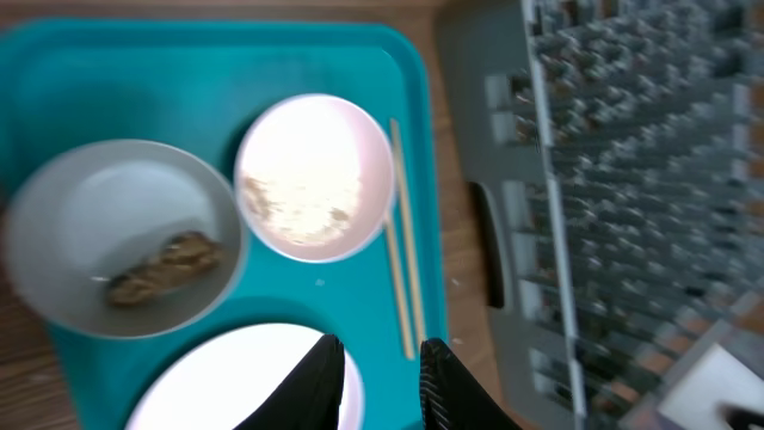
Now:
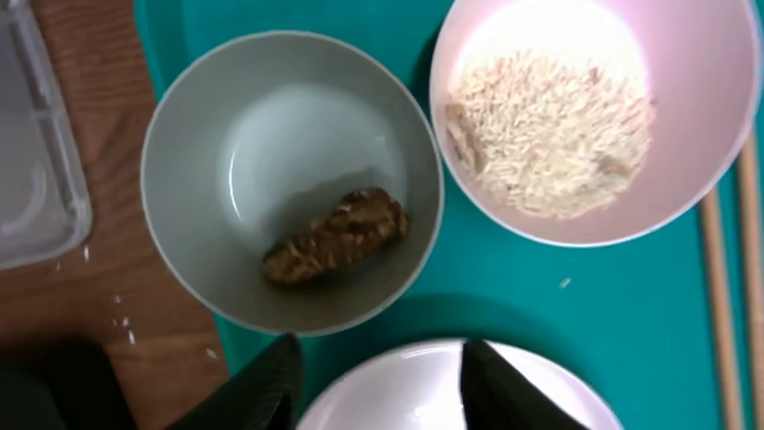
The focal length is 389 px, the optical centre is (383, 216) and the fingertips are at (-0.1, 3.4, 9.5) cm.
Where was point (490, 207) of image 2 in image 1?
[272, 241]
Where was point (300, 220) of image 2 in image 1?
[134, 257]
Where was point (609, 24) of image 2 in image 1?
[338, 136]
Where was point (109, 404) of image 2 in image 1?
out of view
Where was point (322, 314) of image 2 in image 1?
[165, 321]
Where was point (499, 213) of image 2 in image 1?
[278, 247]
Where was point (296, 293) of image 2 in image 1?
[137, 309]
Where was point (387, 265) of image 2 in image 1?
[208, 282]
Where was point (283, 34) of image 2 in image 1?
[124, 141]
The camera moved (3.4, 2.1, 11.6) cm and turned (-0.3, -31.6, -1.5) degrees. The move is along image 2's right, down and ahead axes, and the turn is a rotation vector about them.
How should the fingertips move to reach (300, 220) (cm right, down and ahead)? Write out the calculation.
Same point in image 1: (134, 257)
Lens distortion: small
With the camera's turn undone = (134, 257) rotated by (0.3, 31.6, 1.5) degrees = (375, 246)
Disparity in x = 375 - 300 = 75 px
Pixels from centre = 375 - 383 = -8 px
Depth = (focal length × move right - pixels from centre × move ahead) / disparity = (389 × 3.4 - (-8) × 11.6) / 75 = (1322.6 - (-92.8)) / 75 = 1415.4 / 75 = 18.9 cm
Right of the camera = (x - centre x) × depth / focal length = (300 - 383) × 18.9 / 389 = -4.0 cm
Down from the camera = (y - centre y) × depth / focal length = (220 - 216) × 18.9 / 389 = 0.2 cm
Offset = (right, down, depth) - fingertips = (-4.0, 0.2, 18.9) - (-0.1, 3.4, 9.5) = (-3.9, -3.2, 9.4) cm
Between the fingers? no
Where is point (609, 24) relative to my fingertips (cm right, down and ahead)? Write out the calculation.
Same point in image 1: (338, 136)
Lens distortion: small
With the camera's turn undone = (338, 136) rotated by (0.3, 31.6, 1.5) degrees = (567, 128)
Disparity in y = 128 - 24 = 104 px
Pixels from centre = 128 - 216 = -88 px
Depth = (focal length × move down - pixels from centre × move ahead) / disparity = (389 × 2.1 - (-88) × 11.6) / 104 = (816.9 - (-1020.8)) / 104 = 1837.7 / 104 = 17.7 cm
Right of the camera = (x - centre x) × depth / focal length = (609 - 383) × 17.7 / 389 = 10.3 cm
Down from the camera = (y - centre y) × depth / focal length = (24 - 216) × 17.7 / 389 = -8.7 cm
Offset = (right, down, depth) - fingertips = (10.3, -8.7, 17.7) - (-0.1, 3.4, 9.5) = (10.4, -12.1, 8.2) cm
Between the fingers? no
